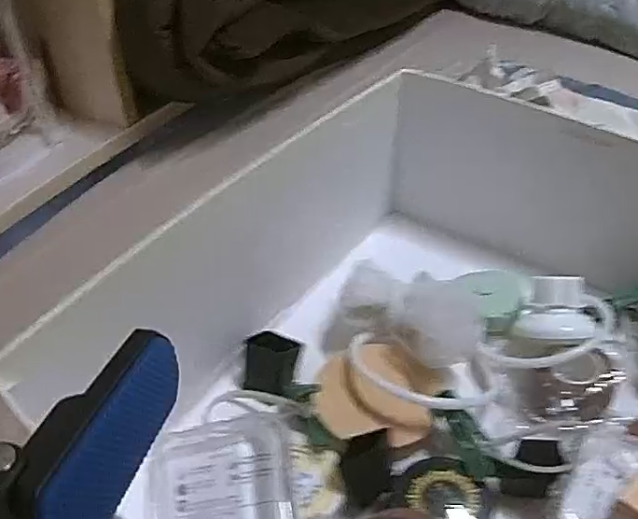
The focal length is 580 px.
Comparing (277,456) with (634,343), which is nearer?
(277,456)

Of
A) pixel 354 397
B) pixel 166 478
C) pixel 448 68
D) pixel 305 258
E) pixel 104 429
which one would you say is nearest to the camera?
pixel 104 429

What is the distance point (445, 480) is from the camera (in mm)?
246

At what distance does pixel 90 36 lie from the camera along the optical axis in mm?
479

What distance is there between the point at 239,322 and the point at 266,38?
295 mm

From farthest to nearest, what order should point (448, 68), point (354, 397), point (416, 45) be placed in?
1. point (416, 45)
2. point (448, 68)
3. point (354, 397)

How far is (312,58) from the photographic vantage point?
22.28 inches

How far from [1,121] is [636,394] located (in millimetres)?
548

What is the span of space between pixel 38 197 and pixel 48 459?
1.473 feet

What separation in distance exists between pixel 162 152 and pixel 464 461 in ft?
1.356

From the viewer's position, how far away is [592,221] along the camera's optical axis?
1.086 feet

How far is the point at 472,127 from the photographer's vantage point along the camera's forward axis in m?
0.348

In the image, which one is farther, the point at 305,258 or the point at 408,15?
the point at 408,15

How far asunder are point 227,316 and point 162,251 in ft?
0.238

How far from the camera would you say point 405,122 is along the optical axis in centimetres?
37.5

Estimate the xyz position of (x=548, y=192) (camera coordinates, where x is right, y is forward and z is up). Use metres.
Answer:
(0.145, 0.340, 0.040)

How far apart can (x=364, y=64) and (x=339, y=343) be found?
44.1 centimetres

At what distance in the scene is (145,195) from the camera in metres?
0.490

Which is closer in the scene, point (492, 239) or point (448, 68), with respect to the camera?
point (492, 239)

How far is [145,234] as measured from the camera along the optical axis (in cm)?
44.6

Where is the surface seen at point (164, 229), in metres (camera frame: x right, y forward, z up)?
(-0.064, 0.232, 0.011)

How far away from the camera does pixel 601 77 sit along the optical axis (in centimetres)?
63.0

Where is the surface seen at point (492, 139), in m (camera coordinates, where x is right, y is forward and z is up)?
(0.109, 0.345, 0.075)
